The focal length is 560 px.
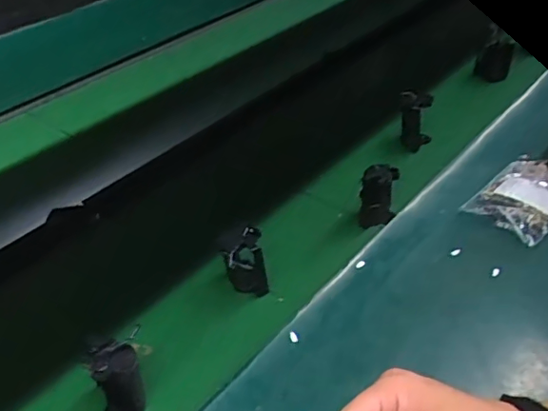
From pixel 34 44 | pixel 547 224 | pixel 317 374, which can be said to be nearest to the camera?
pixel 317 374

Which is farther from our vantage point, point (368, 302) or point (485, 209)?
point (485, 209)

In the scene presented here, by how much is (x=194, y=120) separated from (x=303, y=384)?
2.054ft

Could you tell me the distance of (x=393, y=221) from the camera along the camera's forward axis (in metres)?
0.627

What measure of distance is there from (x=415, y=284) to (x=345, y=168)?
21.1cm

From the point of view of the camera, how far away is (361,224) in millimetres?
653

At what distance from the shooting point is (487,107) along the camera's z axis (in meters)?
0.806

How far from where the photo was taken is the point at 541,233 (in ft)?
2.013

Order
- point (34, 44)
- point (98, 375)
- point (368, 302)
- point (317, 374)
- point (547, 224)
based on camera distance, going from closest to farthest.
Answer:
point (98, 375)
point (317, 374)
point (368, 302)
point (547, 224)
point (34, 44)

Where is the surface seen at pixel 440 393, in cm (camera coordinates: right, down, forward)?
(11.2, 12.6, 37.4)

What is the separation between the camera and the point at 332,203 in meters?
0.679

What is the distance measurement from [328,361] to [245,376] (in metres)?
0.079

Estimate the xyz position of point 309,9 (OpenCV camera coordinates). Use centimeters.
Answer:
(7.8, -43.0, 122.0)

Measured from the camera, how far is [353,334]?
1.755ft

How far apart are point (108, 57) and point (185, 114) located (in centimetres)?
48.7

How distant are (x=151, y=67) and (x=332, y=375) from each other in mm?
858

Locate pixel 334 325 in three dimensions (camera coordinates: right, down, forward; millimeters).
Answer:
(58, 116, 535)

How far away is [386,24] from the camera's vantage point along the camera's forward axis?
100.1cm

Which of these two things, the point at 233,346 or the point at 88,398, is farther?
the point at 233,346

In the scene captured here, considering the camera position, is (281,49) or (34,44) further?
(34,44)

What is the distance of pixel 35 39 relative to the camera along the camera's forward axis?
1210mm

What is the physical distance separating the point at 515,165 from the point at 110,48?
98.7 centimetres

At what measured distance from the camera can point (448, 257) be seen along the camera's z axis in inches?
23.78
